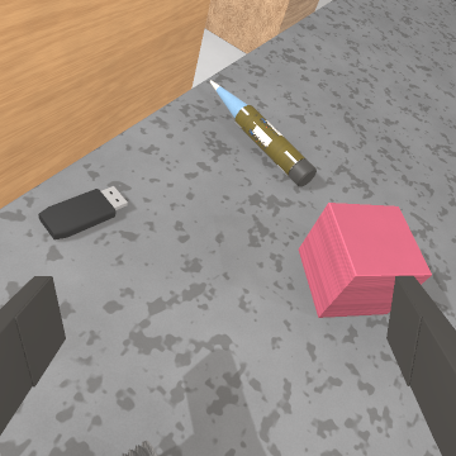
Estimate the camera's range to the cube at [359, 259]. approx. 21 centimetres
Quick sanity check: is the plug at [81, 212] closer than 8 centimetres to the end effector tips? nope
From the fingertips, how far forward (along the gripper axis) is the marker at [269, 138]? approx. 18 centimetres
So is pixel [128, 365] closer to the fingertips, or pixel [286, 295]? pixel [128, 365]
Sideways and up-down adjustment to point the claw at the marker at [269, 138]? 2 centimetres right; 2 centimetres up
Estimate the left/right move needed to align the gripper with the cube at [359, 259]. 6 centimetres right
